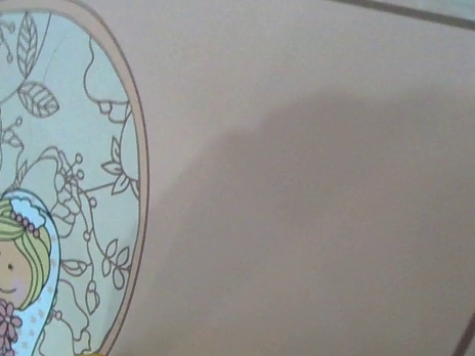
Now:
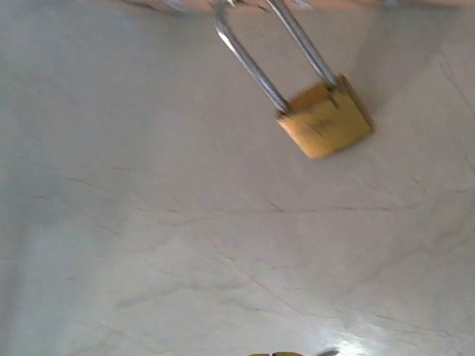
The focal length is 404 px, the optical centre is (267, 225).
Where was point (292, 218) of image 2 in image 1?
out of view
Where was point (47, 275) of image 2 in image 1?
out of view
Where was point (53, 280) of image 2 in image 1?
out of view
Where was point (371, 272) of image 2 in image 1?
out of view
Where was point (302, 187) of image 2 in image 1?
out of view
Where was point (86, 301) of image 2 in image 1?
out of view
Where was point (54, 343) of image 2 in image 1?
out of view
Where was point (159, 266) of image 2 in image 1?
out of view
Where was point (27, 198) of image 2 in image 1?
out of view
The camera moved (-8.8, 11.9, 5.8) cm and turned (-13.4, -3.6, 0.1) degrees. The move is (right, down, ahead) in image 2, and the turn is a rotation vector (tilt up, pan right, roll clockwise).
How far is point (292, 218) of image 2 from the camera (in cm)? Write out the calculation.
Match in image 1: out of view, so can't triangulate
Depth: about 18.9 cm
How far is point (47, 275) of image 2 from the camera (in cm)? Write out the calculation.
Match in image 1: out of view, so can't triangulate
Depth: about 29.2 cm
